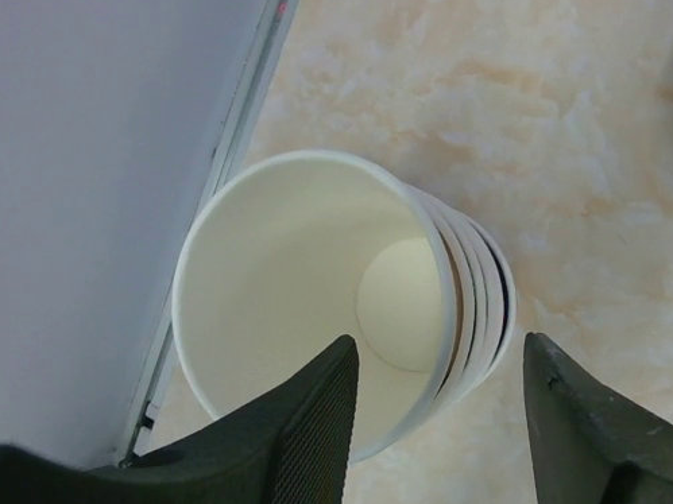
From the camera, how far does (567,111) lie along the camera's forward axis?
1.040 ft

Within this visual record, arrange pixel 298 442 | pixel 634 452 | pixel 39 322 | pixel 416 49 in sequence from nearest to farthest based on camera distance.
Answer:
pixel 634 452, pixel 298 442, pixel 416 49, pixel 39 322

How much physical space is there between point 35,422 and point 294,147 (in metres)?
0.257

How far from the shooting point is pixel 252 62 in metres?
0.431

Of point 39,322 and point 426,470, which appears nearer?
point 426,470

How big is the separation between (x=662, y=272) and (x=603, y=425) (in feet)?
0.815

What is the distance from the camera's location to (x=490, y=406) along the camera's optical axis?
12.81 inches

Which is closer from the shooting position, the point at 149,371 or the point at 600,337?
the point at 600,337

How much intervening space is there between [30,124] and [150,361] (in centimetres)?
18.7

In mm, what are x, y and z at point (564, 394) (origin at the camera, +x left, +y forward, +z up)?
(-39, 95, -25)

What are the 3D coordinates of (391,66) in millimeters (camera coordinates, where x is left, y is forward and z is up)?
(-35, 367, 115)

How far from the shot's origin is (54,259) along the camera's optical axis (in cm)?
39.3

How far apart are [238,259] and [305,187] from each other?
0.034 metres

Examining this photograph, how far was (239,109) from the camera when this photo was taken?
1.418 ft

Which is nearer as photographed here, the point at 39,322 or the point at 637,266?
the point at 637,266

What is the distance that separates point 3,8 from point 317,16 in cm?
17.0

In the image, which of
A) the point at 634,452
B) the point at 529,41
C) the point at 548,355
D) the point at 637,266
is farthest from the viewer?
the point at 529,41

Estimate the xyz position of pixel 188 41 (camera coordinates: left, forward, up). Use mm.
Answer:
(96, 415, 140)

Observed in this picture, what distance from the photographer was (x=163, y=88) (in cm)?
41.3

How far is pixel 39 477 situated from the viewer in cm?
3.9

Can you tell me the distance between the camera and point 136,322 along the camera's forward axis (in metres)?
0.469

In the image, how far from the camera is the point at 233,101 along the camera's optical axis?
1.436ft

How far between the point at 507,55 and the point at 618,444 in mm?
304
